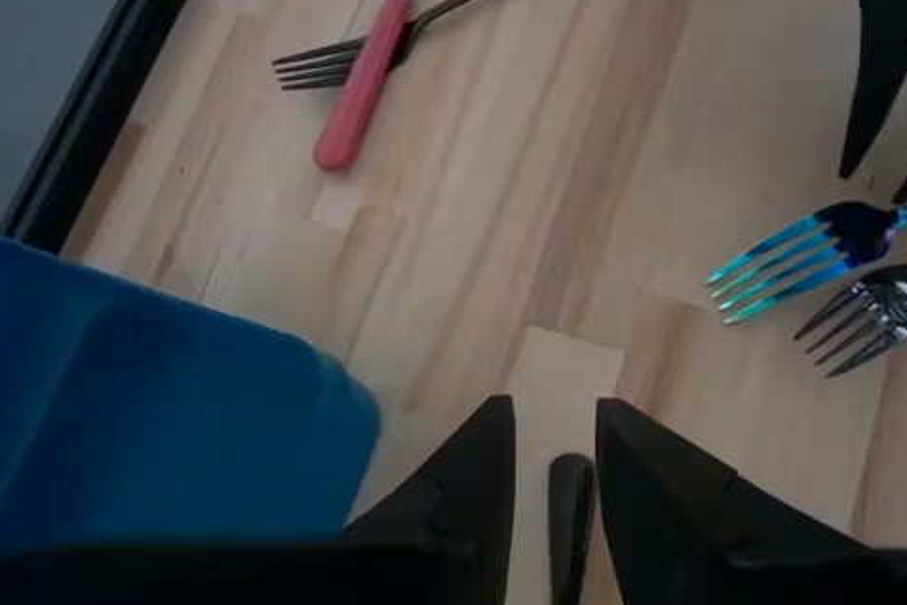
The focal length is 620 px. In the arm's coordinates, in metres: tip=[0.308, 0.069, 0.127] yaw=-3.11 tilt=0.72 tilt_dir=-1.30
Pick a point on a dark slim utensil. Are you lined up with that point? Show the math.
Dark slim utensil: pixel (571, 529)
Going straight down, the gripper lands at: (614, 492)
Gap right in the image ≈ -0.016 m
Gap up in the image ≈ -0.013 m
Image right, in the arm's axes = (cos(yaw), sin(yaw)) = (cos(-3.11), sin(-3.11)) = (-1.000, -0.032)
Image up, in the arm's axes = (-sin(yaw), cos(yaw)) = (0.032, -1.000)
Move = gap right · image right + gap up · image up = -0.016 · (-1.000, -0.032) + (-0.013) · (0.032, -1.000) = (0.016, 0.014) m
Target = tip + move = (0.308, 0.069) + (0.016, 0.014) = (0.324, 0.083) m
Distance to move = √(0.016² + 0.014²) = 0.021 m
Lined up (within 0.02 m)? 0.021 ≥ 0.02, so no
